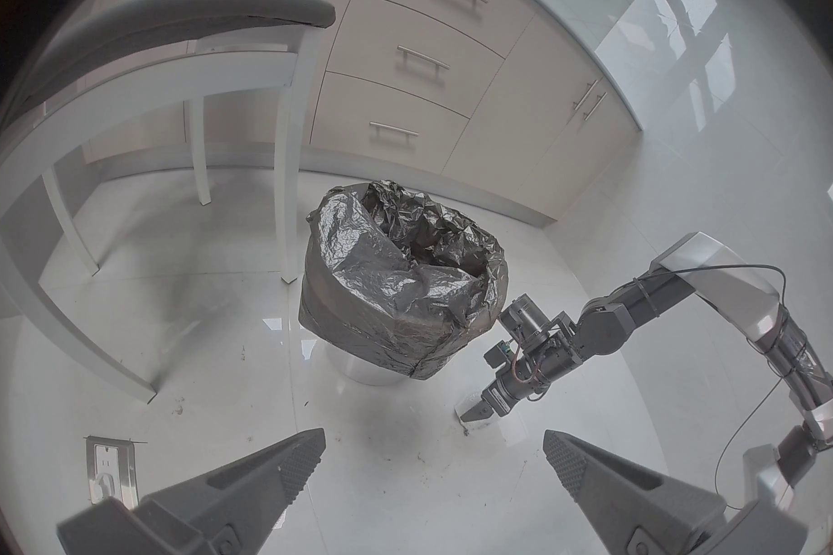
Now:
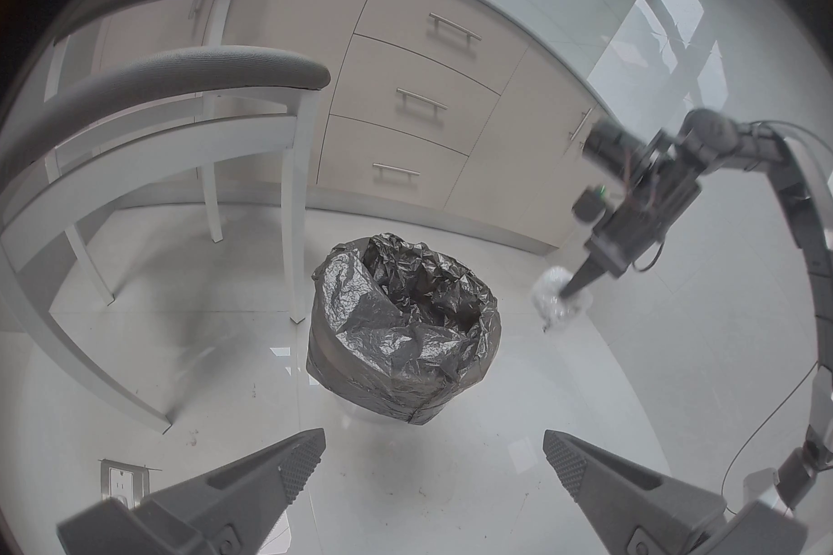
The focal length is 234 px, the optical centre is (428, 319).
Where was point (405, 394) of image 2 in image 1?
[409, 340]
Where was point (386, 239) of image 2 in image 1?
[386, 185]
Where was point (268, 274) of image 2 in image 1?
[259, 235]
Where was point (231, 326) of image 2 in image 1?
[220, 288]
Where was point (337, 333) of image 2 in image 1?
[334, 271]
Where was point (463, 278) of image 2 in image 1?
[468, 229]
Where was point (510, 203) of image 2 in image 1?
[510, 171]
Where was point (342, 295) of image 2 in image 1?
[340, 233]
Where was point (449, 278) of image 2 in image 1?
[452, 230]
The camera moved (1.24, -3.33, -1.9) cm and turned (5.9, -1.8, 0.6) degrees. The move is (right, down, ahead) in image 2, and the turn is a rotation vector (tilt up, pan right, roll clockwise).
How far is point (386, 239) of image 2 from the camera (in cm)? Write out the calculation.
In image 1: (386, 185)
Lens distortion: too large to triangulate
Estimated depth ≈ 32.3 cm
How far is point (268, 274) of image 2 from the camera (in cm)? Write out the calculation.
In image 1: (259, 235)
Lens distortion: too large to triangulate
Estimated depth ≈ 50.8 cm
